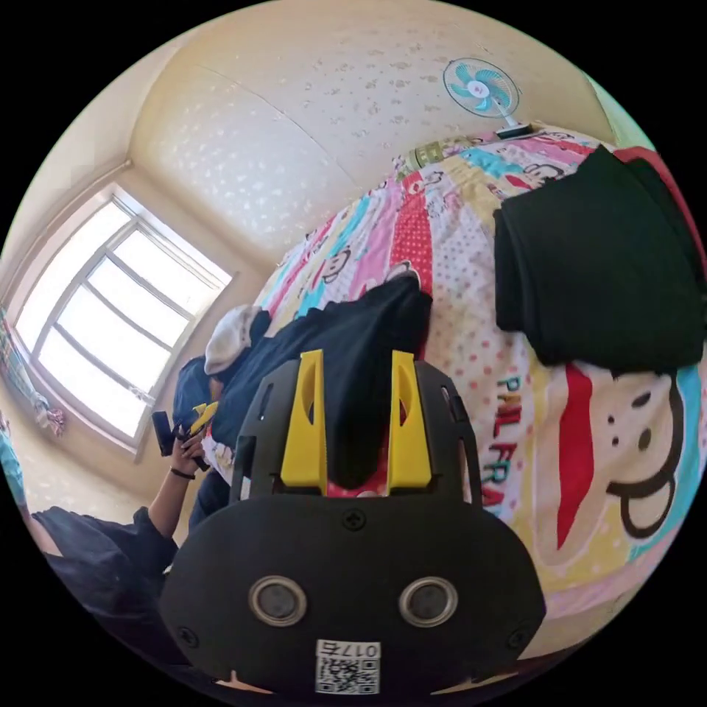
What's the z-distance of the surface at column 292, row 266 from the camera? Report lengths in inches. Digits only.
51.8
In this picture, how far from the camera is the surface at column 409, row 325? Report lengths in inches. Digits only.
10.4
The surface at column 487, row 389 — depth? Report lengths in inches. Digits only.
6.9
What's the z-distance of the surface at column 230, row 334 from the camera? Report lengths in inches. Digits only.
29.5
farther from camera: the surface at column 295, row 276 than the surface at column 500, row 411?
Yes
Find the depth of the surface at column 471, row 266. Report lengths in inches. Digits only.
10.7
